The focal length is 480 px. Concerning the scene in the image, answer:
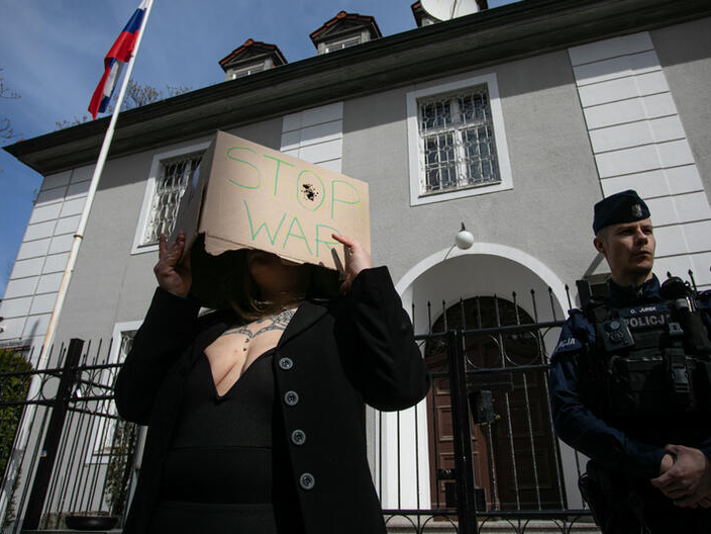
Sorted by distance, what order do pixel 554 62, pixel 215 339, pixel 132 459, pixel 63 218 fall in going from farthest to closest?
pixel 63 218, pixel 554 62, pixel 132 459, pixel 215 339

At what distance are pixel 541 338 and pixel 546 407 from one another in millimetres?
1419

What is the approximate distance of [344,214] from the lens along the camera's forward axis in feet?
5.87

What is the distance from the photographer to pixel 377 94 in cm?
871

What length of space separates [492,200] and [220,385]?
6131mm

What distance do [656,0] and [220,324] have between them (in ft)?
28.1

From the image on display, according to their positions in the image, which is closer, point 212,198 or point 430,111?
point 212,198

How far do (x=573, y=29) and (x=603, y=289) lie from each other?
4.41 m

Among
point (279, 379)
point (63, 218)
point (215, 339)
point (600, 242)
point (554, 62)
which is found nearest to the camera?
point (279, 379)

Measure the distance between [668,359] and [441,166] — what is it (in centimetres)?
631

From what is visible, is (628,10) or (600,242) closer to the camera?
(600,242)

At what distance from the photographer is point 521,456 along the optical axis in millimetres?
6316

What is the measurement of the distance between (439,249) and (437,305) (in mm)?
1218

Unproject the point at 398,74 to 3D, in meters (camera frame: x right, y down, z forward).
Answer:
(0.78, -3.44, 8.54)

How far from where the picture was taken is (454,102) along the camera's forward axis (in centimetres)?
828

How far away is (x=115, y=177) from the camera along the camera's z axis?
10.3 meters

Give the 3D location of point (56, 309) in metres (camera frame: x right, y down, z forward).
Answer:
(-4.85, 0.70, 8.00)

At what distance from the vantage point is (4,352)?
766 centimetres

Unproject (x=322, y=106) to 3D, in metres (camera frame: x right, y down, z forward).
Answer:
(-0.61, -3.01, 9.05)

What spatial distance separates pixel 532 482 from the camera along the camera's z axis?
244 inches

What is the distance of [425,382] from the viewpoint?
61.7 inches

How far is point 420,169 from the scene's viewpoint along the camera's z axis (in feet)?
25.2

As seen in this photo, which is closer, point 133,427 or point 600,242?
point 600,242
